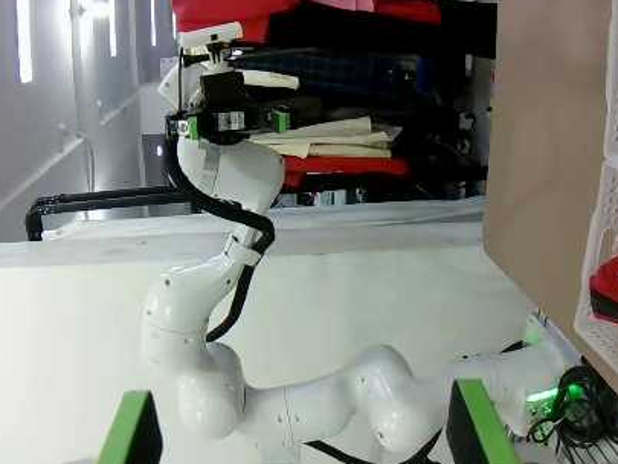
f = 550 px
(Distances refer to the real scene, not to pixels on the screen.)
Between the spot at (437,347) and the spot at (110,223), the distance is 5.0 feet.
Between the spot at (559,377) and the spot at (415,209), the distance is 5.2 feet.
Between the spot at (28,133) and the spot at (405,315), the distance is 7.3 feet.
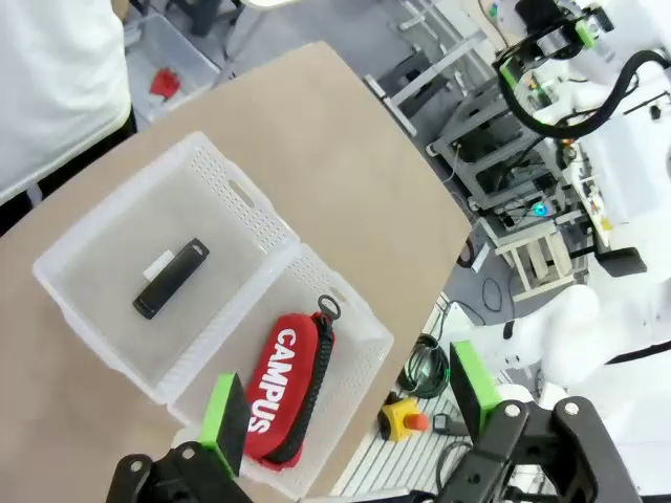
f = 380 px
Between the spot at (46,48) and the spot at (627,128), the distance is 8.4 feet.
Between the spot at (610,372) and the spot at (64,63), the distance is 11.1 feet.
Between the spot at (333,18) and the spot at (464,31), the distance is 6.5 feet.
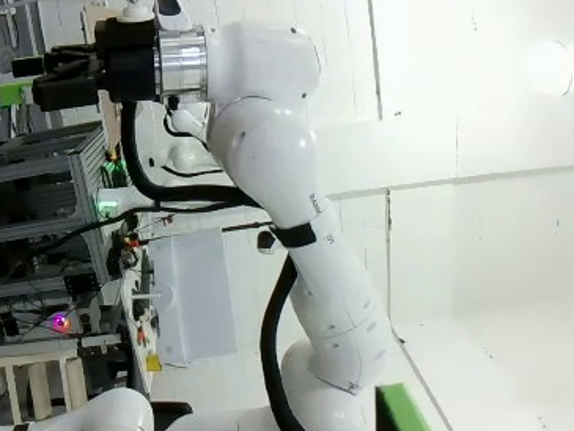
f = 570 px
Between the spot at (367,239) and the spot at (96,332), the distance is 8.9 feet.
Between the spot at (329,60) and the spot at (203,397), the distance is 8.7 feet.
Between the spot at (41,221) and the spot at (2,230), the distance is 0.6 feet.
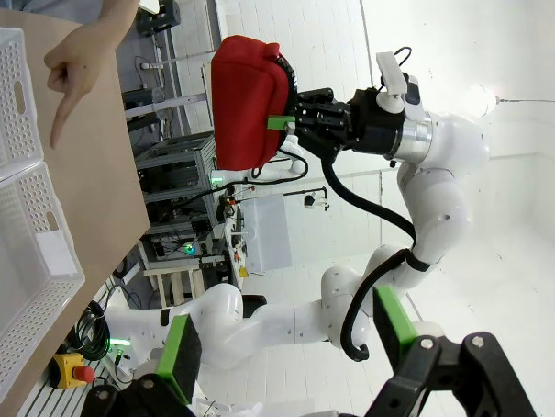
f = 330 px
Between the spot at (219,110) and the spot at (540,258), the distance is 17.3 feet.
Between the spot at (280,194) and the spot at (160,330), the distance is 6.3 feet.
Between the spot at (204,254) and the spot at (545,231), the distance is 17.3 feet.
